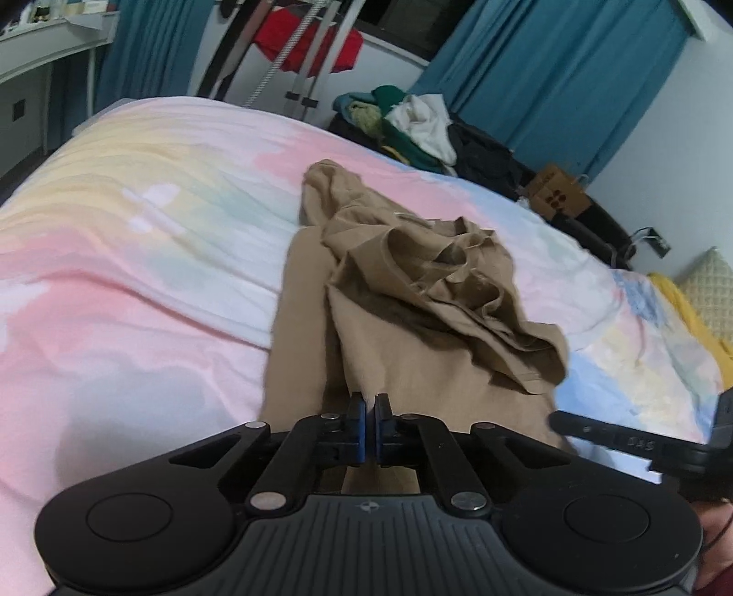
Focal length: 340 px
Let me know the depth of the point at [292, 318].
9.0 in

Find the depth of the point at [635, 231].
54.6 in

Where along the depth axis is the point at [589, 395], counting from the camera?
15.6 in

